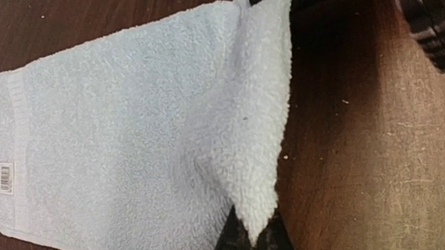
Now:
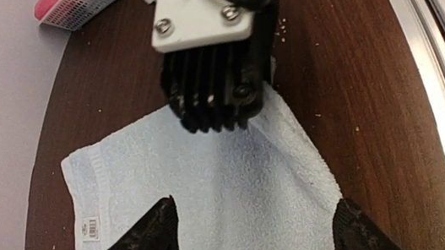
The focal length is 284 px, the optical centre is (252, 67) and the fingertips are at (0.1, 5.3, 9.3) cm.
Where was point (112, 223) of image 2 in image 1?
[30, 176]
